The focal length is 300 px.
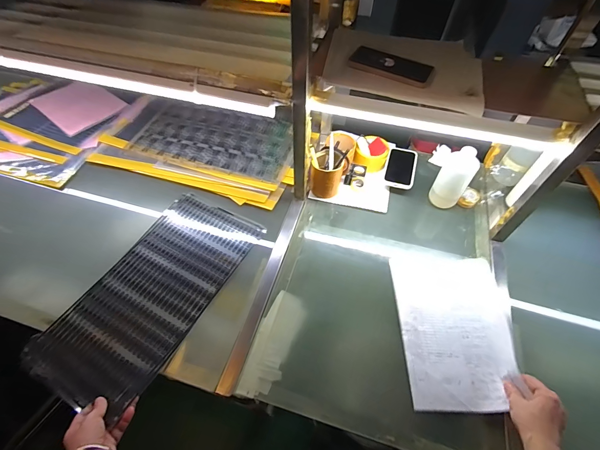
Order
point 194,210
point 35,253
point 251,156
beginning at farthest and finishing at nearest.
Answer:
point 35,253 > point 251,156 > point 194,210

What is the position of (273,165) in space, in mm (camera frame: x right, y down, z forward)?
(-79, -178, 900)

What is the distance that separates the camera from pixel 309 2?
45.5cm

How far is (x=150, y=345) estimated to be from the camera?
0.608 meters

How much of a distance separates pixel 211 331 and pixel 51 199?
0.838 meters

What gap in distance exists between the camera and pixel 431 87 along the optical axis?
0.586 metres

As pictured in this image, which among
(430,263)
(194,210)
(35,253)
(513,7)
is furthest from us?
(513,7)

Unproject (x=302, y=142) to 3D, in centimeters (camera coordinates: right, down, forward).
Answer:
(0.6, -18.3, 66.8)

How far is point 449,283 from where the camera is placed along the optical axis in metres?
0.682

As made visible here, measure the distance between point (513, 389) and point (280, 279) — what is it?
1.554 ft

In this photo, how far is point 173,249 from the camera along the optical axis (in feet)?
2.426

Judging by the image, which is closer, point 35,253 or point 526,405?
point 526,405

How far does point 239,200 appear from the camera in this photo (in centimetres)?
83.2

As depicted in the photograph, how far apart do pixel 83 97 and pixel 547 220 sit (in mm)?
1610

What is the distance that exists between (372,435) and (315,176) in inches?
22.53

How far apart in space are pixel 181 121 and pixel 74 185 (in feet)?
1.262

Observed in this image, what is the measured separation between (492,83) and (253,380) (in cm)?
189.6

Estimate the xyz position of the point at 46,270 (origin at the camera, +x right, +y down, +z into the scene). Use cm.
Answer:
(-86.4, 15.4, 102.9)

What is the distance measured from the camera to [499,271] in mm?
713

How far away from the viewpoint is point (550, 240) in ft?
3.043

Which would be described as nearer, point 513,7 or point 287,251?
point 287,251

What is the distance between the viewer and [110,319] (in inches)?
25.25

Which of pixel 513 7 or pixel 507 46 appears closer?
pixel 513 7
